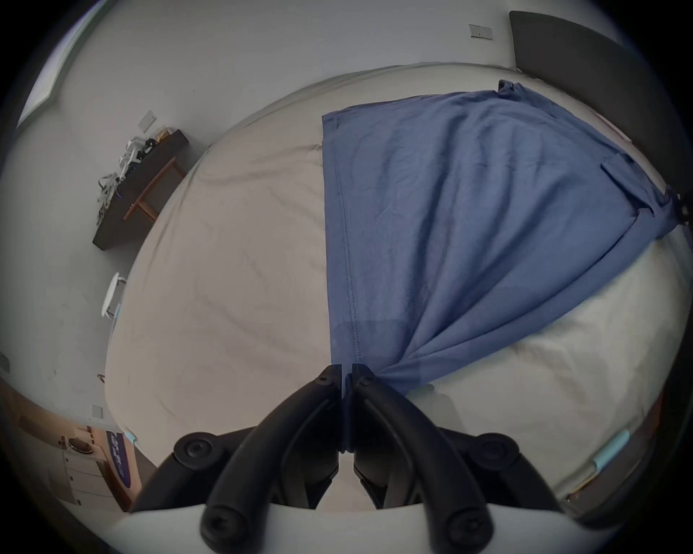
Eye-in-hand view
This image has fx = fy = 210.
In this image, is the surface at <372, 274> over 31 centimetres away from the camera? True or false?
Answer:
False
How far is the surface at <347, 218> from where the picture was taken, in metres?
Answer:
0.186 metres
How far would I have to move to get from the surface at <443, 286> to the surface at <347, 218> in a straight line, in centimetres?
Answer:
10.8 centimetres
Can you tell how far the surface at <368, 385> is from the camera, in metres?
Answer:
0.081 metres
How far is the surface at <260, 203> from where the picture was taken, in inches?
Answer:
10.0 inches
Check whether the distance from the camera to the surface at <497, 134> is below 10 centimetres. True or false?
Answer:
False
